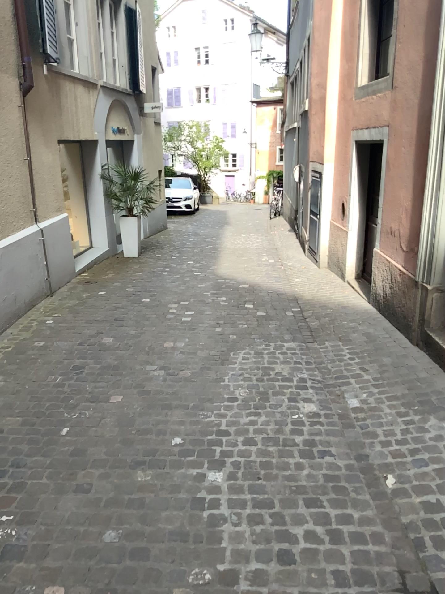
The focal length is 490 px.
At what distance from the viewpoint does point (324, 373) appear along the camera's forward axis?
3.65m

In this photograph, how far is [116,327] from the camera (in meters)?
4.68

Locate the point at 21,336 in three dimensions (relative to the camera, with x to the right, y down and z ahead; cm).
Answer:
(-179, 41, 439)

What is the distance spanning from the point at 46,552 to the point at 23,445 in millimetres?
863

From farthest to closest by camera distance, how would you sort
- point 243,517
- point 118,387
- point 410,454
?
point 118,387 > point 410,454 > point 243,517

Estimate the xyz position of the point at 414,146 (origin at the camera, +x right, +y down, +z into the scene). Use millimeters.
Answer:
(1506, -1123, 3830)

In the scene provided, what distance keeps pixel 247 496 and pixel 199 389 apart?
1.17 meters

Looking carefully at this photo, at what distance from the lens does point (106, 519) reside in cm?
217

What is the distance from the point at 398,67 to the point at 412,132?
0.54 m

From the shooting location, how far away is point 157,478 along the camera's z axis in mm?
2459

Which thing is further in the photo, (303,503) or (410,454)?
(410,454)

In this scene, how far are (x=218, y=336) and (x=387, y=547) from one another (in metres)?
2.64

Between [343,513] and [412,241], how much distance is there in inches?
94.0

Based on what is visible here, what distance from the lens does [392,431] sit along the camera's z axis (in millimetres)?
2826

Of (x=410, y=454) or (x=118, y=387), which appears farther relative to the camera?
(x=118, y=387)

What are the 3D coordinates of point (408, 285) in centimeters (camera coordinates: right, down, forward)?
(150, -4, 395)

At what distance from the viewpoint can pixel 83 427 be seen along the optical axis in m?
2.92

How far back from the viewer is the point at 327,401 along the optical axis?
3229 mm

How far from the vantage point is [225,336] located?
4469 mm

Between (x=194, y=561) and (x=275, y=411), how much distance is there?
1304 millimetres

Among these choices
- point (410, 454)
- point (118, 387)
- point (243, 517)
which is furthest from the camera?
point (118, 387)

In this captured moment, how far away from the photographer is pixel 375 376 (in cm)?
353
